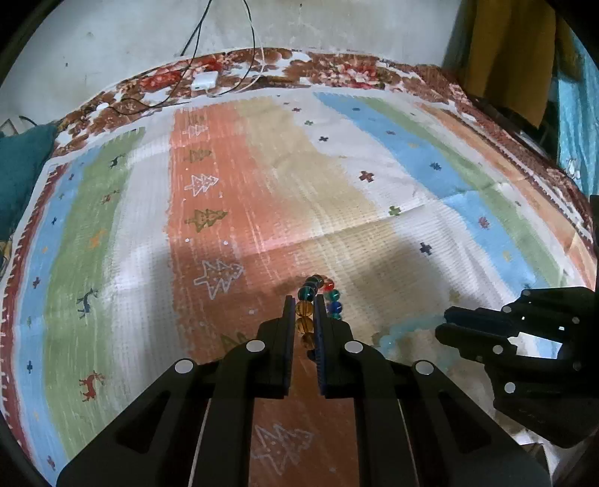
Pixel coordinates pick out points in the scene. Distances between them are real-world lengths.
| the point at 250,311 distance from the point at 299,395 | 70 millimeters |
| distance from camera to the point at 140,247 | 184 millimeters |
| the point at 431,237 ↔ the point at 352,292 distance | 117 millimeters |
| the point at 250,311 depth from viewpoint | 163 millimeters |
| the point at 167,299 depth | 160 millimeters |
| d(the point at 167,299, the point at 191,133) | 288 millimeters |
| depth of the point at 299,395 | 130 millimeters |
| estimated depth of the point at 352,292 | 180 millimeters |
